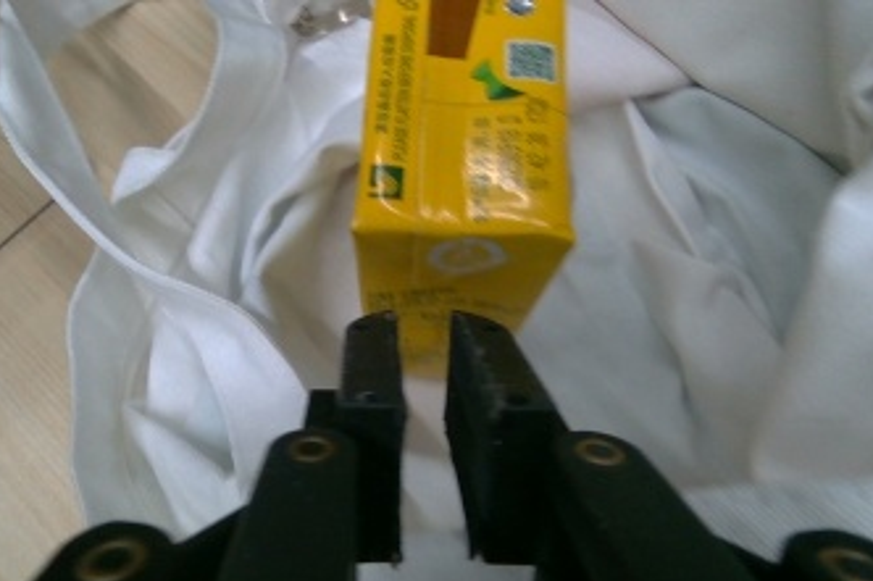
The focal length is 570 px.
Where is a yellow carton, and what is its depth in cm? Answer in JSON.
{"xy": [464, 235], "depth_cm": 10.1}
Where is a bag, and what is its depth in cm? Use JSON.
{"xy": [724, 332], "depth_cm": 18.3}
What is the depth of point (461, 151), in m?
0.105
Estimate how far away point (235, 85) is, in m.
0.174
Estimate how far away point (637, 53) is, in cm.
20.0
